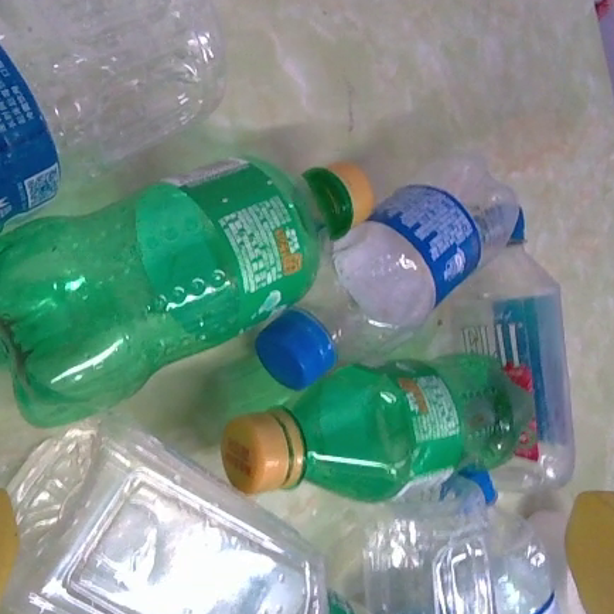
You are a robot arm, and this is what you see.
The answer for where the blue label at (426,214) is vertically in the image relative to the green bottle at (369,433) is up.
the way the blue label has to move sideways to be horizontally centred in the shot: left.
